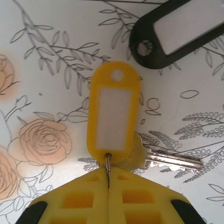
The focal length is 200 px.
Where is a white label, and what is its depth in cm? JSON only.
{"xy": [185, 22], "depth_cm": 7.8}
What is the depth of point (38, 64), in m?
0.089
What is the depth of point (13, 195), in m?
0.112
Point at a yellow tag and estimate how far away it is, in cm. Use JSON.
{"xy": [114, 113], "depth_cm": 9.0}
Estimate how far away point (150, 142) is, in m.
0.098
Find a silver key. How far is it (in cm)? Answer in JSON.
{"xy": [173, 159], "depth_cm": 10.0}
